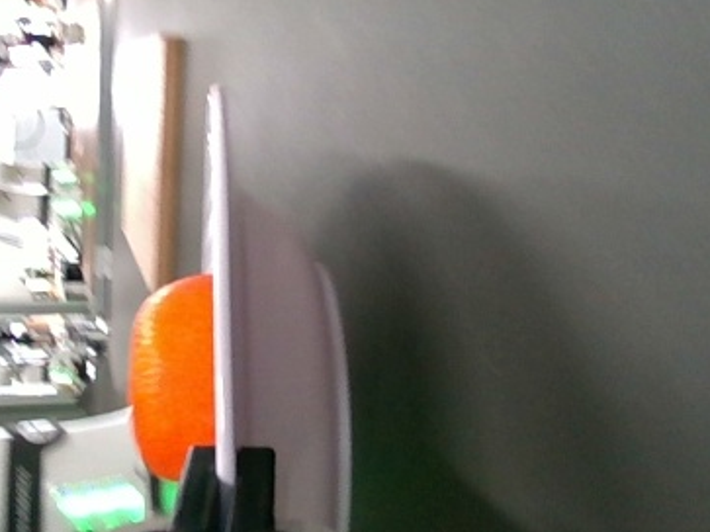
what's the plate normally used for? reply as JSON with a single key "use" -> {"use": "serving or holding food"}
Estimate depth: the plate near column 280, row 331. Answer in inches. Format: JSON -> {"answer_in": 7.0}
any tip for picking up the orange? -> grip gently, don't squeeze
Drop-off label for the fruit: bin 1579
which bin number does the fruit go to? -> The fruit goes to bin 1579.
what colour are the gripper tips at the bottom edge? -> The gripper tips are black.
